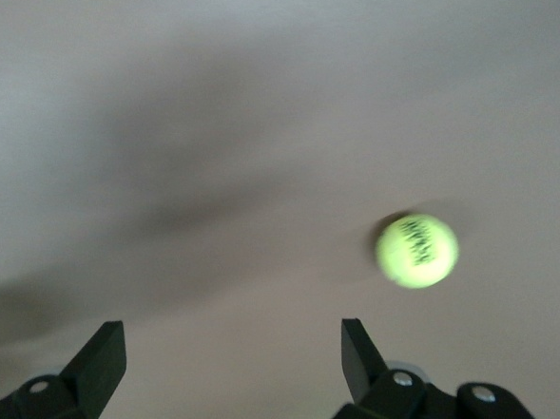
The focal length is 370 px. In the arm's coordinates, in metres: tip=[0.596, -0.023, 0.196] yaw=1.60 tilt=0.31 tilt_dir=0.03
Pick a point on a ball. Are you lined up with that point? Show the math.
Ball: at (417, 249)
Spot straight below the gripper: (244, 164)
Offset right in the image ≈ 0.159 m
Offset up in the image ≈ -0.066 m
Image right, in the arm's axes = (cos(yaw), sin(yaw)) = (cos(1.60), sin(1.60)) = (-0.029, 1.000)
Image up, in the arm's axes = (-sin(yaw), cos(yaw)) = (-1.000, -0.029)
Move = offset right × image right + offset up × image up = 0.159 × (-0.029, 1.000) + (-0.066) × (-1.000, -0.029) = (0.061, 0.161) m
Target = tip + move = (0.596, -0.023) + (0.061, 0.161) = (0.657, 0.138) m
Length of the move = √(0.061² + 0.161²) = 0.172 m
Lined up (within 0.02 m)? 0.172 ≥ 0.02, so no
